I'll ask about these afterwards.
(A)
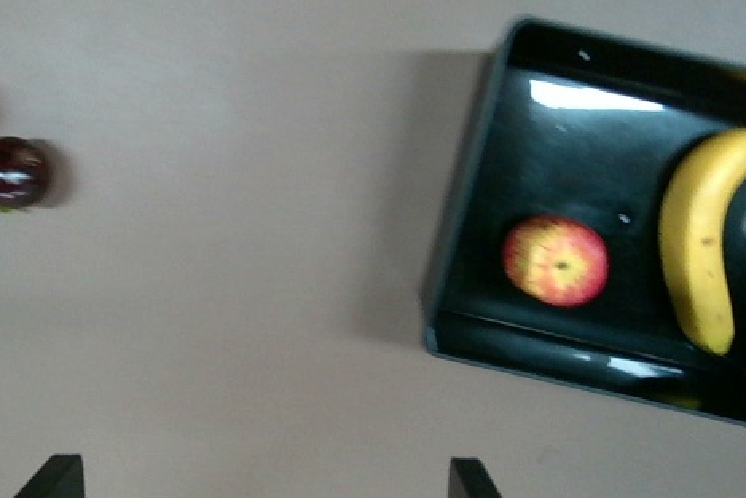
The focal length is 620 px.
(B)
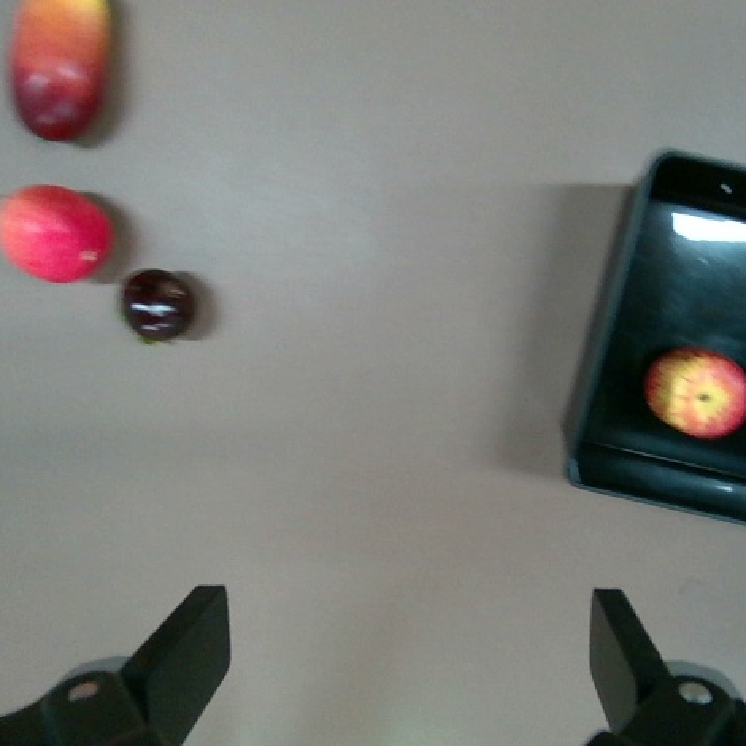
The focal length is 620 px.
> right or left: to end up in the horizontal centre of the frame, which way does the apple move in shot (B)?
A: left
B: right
A: left
